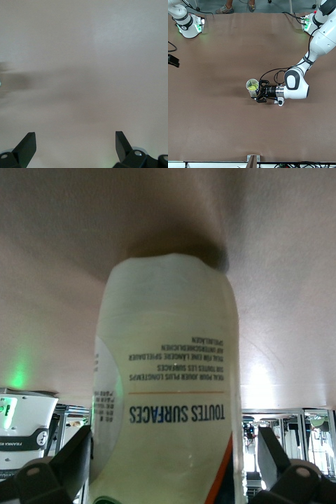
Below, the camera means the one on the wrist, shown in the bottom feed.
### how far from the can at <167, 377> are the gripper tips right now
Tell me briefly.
Right now, the can at <167, 377> is 7.2 cm from the gripper tips.

